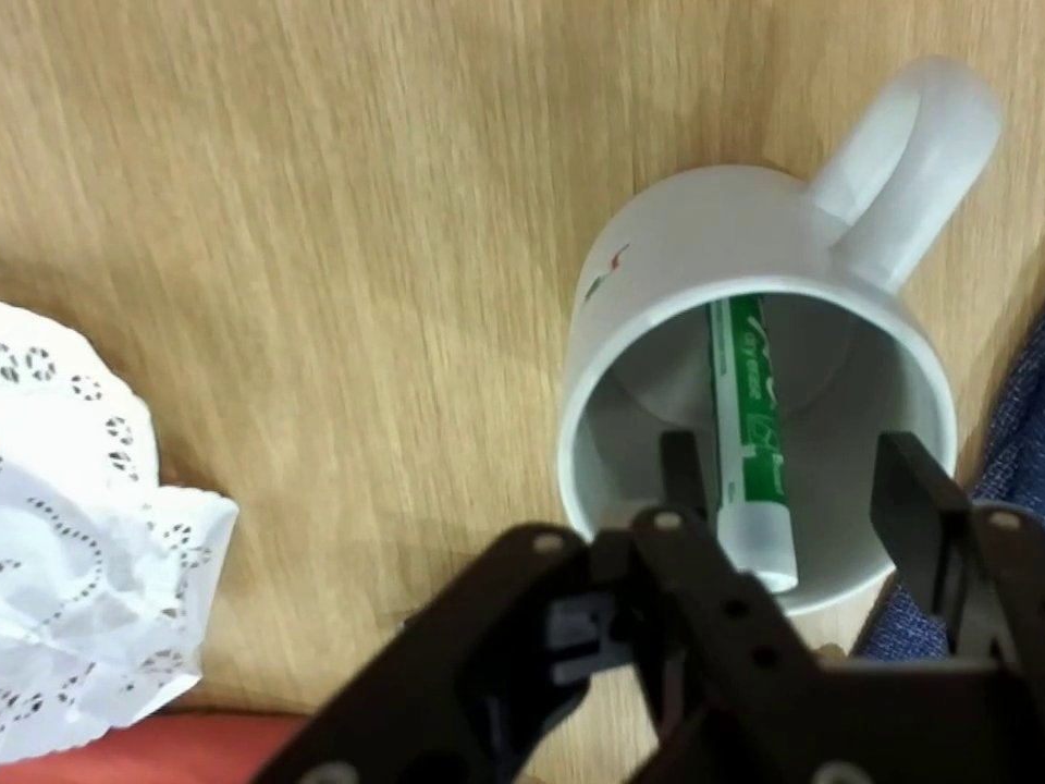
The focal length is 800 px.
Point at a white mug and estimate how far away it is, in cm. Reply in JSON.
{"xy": [732, 230], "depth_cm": 17.8}
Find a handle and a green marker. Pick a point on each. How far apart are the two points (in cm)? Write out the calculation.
Handle: pixel (896, 178), depth ≈ 16.7 cm
Green marker: pixel (750, 518), depth ≈ 16.5 cm
Difference in the image plane ≈ 7.7 cm
Depth difference = 16.7 - 16.5 = 0.2 cm
Distance = √(difference in the image plane² + depth difference²) = √(7.7² + 0.2²) = 7.7 cm
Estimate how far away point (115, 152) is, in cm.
24.3
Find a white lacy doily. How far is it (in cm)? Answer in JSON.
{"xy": [78, 548], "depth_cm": 28.8}
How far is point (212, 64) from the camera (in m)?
0.23
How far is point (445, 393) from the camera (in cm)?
27.2
